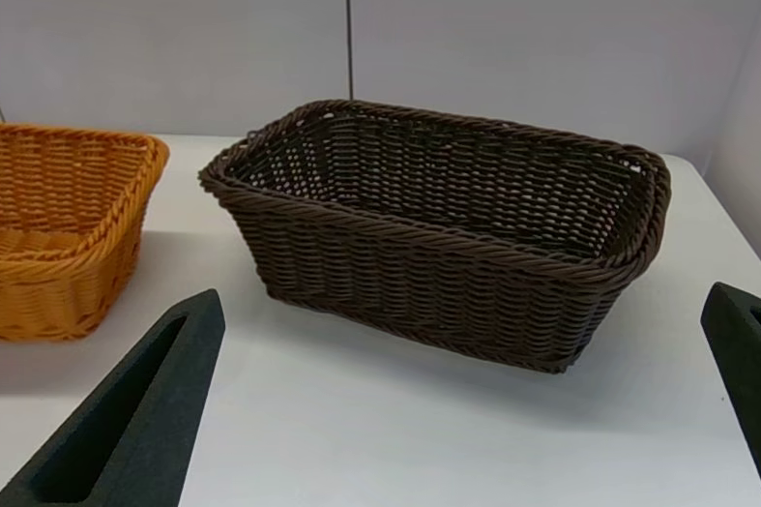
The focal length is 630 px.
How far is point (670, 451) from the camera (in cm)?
34.0
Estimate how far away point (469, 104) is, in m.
0.67
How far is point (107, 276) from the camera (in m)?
0.40
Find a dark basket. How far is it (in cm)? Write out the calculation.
Location: (442, 281)
Edge pixels: (200, 179), (645, 270)
Apparent size = sqrt((645 - 200)^2 + (270 - 179)^2) = 454 px
True size: about 26.8 cm
Depth = focal length * true size / apparent size = 630 * 26.8 / 454 = 37.2 cm
